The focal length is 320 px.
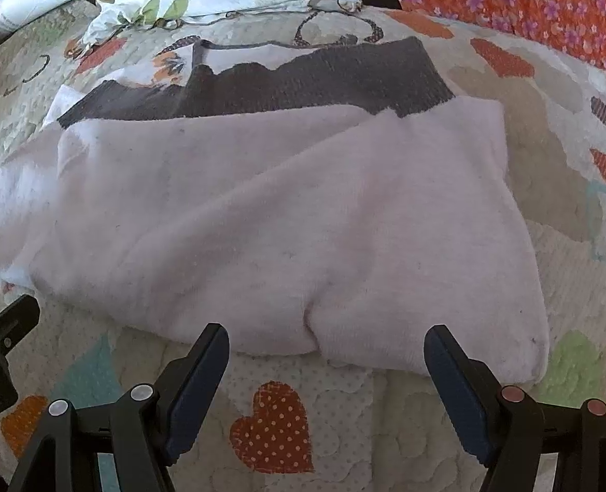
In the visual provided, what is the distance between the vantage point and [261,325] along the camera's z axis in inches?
5.48

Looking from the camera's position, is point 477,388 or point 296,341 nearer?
point 477,388

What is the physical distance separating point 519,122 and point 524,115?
0.018 m

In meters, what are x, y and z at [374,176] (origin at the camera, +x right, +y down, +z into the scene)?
(0.037, -0.037, 0.162)

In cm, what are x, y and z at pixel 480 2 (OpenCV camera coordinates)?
(26.2, -37.2, 32.1)

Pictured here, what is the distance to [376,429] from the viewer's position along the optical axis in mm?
132

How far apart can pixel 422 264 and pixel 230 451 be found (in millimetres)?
130

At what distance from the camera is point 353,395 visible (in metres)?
0.141

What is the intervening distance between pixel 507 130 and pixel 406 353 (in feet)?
0.729

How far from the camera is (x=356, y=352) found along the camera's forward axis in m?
0.134

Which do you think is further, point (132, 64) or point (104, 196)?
point (132, 64)

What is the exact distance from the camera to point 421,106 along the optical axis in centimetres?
19.8

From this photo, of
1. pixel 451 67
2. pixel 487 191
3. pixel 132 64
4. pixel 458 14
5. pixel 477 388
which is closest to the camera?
pixel 477 388

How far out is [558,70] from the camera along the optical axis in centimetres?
28.1

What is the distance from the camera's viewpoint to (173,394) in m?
0.070

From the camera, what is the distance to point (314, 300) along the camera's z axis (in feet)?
0.442

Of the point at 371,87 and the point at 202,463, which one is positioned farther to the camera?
the point at 371,87

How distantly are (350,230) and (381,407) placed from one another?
3.45 inches

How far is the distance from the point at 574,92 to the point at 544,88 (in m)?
0.065

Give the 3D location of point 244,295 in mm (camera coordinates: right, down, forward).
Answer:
(-26, 23, 142)

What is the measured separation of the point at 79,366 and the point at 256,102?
8.12 inches

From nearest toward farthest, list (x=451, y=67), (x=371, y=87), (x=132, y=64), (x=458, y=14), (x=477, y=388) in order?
(x=477, y=388), (x=371, y=87), (x=451, y=67), (x=132, y=64), (x=458, y=14)

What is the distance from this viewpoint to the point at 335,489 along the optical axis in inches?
4.61
